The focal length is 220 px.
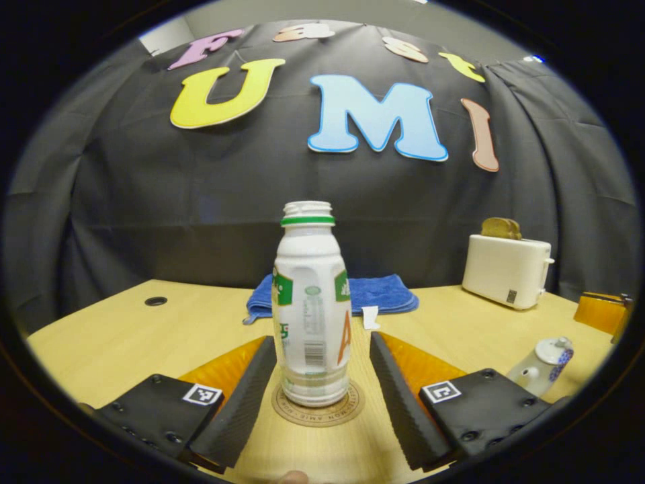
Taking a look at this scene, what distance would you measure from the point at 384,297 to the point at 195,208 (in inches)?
19.74

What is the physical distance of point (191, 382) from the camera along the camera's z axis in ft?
0.224

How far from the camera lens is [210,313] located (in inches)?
14.19

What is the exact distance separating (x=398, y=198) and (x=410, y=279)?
24.1 cm

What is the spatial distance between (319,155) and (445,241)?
0.403m

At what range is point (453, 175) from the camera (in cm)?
47.2

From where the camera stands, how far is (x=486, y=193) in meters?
0.492

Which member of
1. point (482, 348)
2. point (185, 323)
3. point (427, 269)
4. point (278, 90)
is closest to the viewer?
point (482, 348)

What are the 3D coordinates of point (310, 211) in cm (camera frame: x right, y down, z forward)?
(-0.8, -2.2, 13.7)

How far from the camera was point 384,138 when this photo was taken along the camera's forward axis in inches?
17.32

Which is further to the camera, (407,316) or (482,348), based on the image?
(407,316)

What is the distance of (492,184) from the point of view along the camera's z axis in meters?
0.490

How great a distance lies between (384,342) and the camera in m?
0.126

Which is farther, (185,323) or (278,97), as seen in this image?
(278,97)

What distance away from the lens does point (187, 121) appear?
409 mm

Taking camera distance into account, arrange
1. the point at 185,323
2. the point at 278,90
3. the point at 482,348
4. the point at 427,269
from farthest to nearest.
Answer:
the point at 427,269 > the point at 278,90 > the point at 185,323 > the point at 482,348

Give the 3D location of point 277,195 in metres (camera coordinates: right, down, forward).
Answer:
(-0.100, -0.119, 0.464)

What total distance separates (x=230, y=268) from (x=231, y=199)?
0.643 feet

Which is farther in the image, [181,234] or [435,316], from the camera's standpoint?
[181,234]

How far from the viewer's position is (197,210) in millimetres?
469

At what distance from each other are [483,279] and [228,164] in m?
0.703

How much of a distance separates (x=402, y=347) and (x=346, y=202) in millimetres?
401

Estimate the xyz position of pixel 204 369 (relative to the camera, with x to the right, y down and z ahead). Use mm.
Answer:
(-66, 81, 87)
